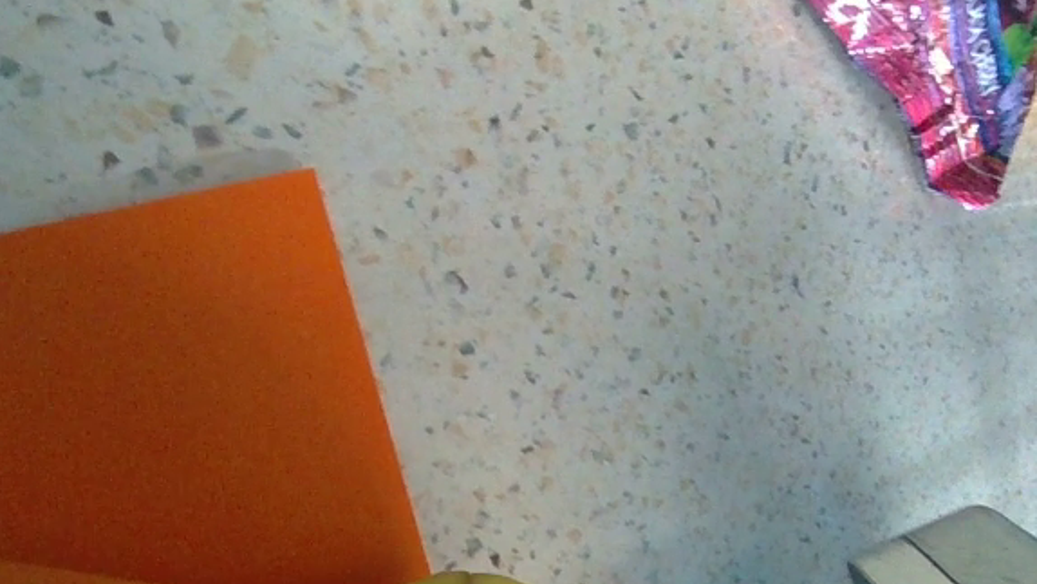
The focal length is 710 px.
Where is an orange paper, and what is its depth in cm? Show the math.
Location: (130, 393)
Opposite edges: (82, 219), (160, 583)
Span in pixels = sqrt((160 - 82)^2 + (583 - 219)^2) = 372 px
True span ≈ 4.2 cm
Distance from the camera = focal length * true span / span in pixels = 710 * 4.2 / 372 = 8.0 cm
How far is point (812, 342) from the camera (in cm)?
18.6
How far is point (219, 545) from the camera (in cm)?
8.6
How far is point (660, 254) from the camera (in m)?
0.142
